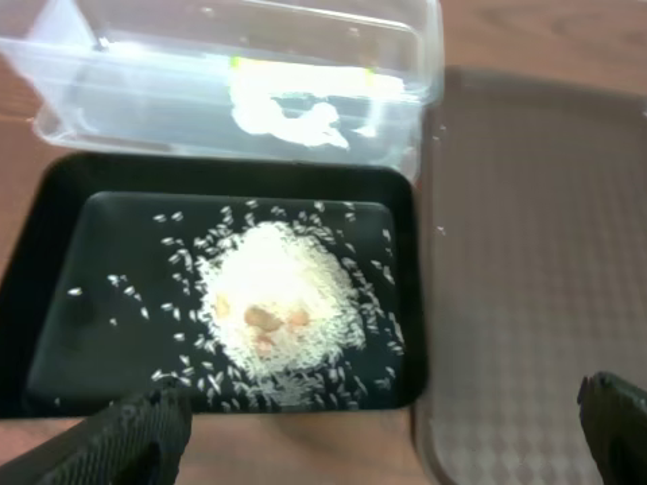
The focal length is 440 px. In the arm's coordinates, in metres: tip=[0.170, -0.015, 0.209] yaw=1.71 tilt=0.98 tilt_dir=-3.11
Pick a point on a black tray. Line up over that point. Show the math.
Black tray: pixel (57, 363)
Going straight down, the gripper lands at: (326, 457)
Offset right in the image ≈ -0.182 m
Offset up in the image ≈ 0.052 m
Image right, in the arm's axes = (cos(yaw), sin(yaw)) = (cos(1.71), sin(1.71)) = (-0.139, 0.990)
Image up, in the arm's axes = (-sin(yaw), cos(yaw)) = (-0.990, -0.139)
Move = offset right × image right + offset up × image up = -0.182 × (-0.139, 0.990) + 0.052 × (-0.990, -0.139) = (-0.026, -0.187) m
Goal = tip + move = (0.170, -0.015) + (-0.026, -0.187) = (0.144, -0.202) m
Distance to move = √((-0.026)² + (-0.187)²) = 0.189 m
Lined up already (within 0.02 m)? 0.189 ≥ 0.02, so no
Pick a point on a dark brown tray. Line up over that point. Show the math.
Dark brown tray: pixel (587, 278)
Going straight down, the gripper lands at: (326, 457)
Offset right in the image ≈ 0.214 m
Offset up in the image ≈ 0.142 m
Image right, in the arm's axes = (cos(yaw), sin(yaw)) = (cos(1.71), sin(1.71)) = (-0.139, 0.990)
Image up, in the arm's axes = (-sin(yaw), cos(yaw)) = (-0.990, -0.139)
Move = offset right × image right + offset up × image up = 0.214 × (-0.139, 0.990) + 0.142 × (-0.990, -0.139) = (-0.170, 0.192) m
Goal = tip + move = (0.170, -0.015) + (-0.170, 0.192) = (0.000, 0.177) m
Distance to move = √((-0.170)² + 0.192²) = 0.256 m
Lined up already (within 0.02 m)? 0.256 ≥ 0.02, so no
